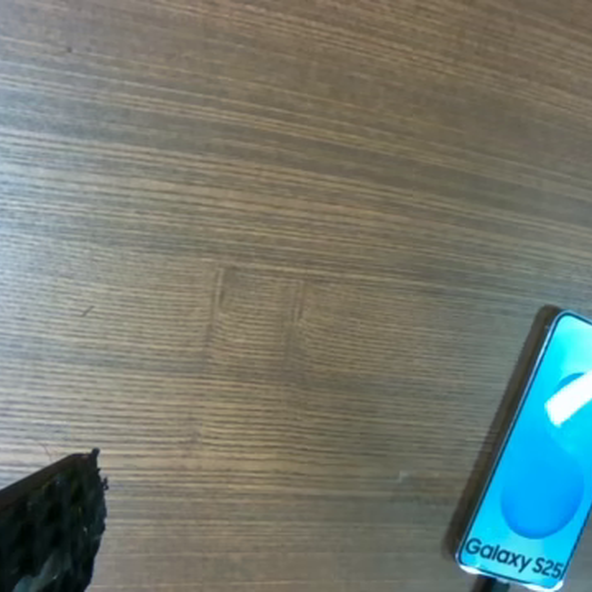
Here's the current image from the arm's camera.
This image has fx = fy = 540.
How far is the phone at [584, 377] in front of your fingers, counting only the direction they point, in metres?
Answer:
about 0.168 m
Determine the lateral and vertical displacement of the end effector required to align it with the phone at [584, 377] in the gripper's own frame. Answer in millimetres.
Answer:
121 mm right and 92 mm down
